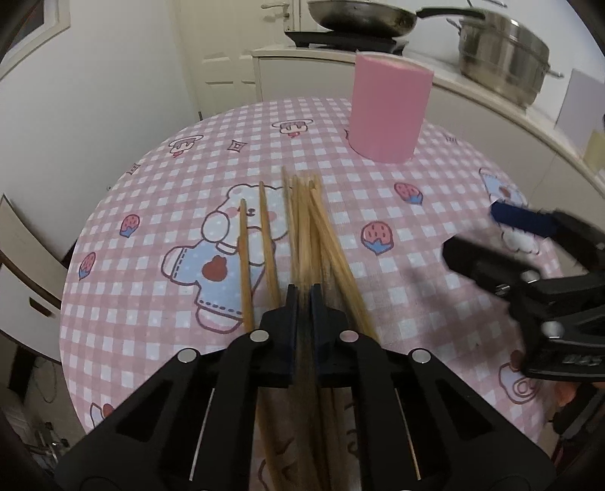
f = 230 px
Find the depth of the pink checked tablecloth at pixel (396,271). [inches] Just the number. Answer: 6.0
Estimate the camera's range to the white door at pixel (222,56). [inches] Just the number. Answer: 38.3
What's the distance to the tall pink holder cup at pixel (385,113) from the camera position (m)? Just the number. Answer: 0.190
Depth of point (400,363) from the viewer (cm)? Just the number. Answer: 6.7
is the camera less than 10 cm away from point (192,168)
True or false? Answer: false
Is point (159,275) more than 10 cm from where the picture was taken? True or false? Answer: true
